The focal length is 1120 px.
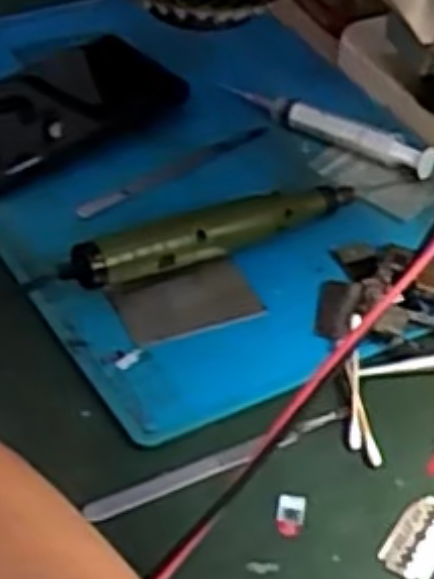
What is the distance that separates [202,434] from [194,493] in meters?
0.028

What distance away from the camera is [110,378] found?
50.0cm

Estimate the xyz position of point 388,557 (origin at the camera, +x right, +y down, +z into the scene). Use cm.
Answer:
(6.9, 10.8, 44.0)

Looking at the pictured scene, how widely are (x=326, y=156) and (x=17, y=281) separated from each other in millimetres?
193

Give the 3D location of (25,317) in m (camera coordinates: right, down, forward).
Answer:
(-0.085, 0.013, 0.512)

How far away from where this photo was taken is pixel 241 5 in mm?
507

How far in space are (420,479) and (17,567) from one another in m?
0.186

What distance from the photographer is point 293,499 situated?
45.9 centimetres

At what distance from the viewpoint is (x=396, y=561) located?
0.439 metres

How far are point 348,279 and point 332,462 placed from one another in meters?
0.115

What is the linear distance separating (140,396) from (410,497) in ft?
0.414

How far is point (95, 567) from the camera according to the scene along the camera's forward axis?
0.364 meters

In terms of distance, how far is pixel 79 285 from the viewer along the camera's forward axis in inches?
20.76

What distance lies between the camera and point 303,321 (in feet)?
1.763

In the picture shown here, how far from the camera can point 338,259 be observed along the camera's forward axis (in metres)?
0.567

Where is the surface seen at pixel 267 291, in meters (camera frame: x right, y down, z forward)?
(0.025, 0.001, 0.547)

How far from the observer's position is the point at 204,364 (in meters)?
0.515
